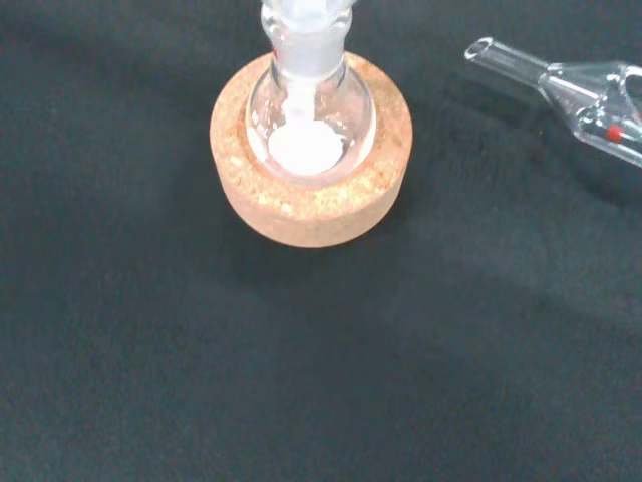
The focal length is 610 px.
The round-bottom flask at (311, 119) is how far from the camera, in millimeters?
221mm.

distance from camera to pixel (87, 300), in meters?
0.237m.

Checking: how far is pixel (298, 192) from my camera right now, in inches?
9.0in.

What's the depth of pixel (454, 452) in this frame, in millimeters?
221mm.

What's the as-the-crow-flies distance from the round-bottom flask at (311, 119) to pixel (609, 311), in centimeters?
13.9cm.

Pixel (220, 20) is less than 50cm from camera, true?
Yes.

